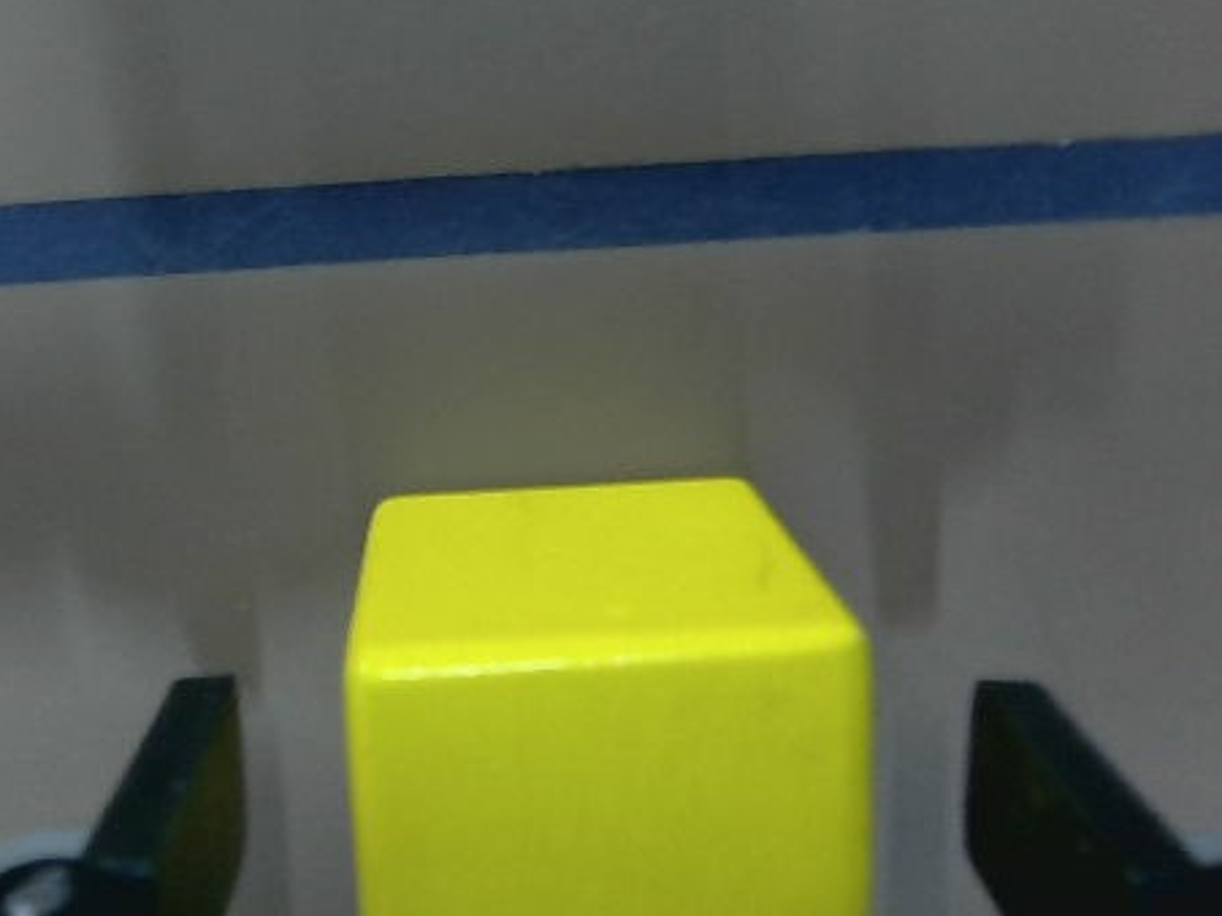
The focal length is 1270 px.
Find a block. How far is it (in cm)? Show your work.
Pixel: (611, 681)
Edges: (348, 719), (871, 719)
Span in the image = 871 - 348 = 523 px
Actual span ≈ 5.1 cm
Distance from the camera = focal length * actual span / span in the image = 1270 * 5.1 / 523 = 12.4 cm
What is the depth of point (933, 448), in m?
0.17
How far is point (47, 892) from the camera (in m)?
0.10
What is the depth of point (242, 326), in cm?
16.8
